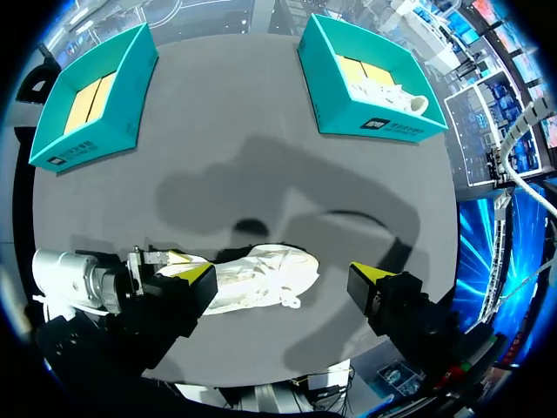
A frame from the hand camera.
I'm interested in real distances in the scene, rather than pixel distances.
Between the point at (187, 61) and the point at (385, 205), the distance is 24.8 inches.
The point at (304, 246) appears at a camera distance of 13.9 inches.
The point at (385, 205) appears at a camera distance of 16.0 inches.
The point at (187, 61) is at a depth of 13.0 inches.
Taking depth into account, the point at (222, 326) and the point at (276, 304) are 4.9 inches apart.
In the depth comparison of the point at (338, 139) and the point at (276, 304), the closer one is the point at (276, 304).
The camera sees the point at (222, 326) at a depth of 11.9 inches.
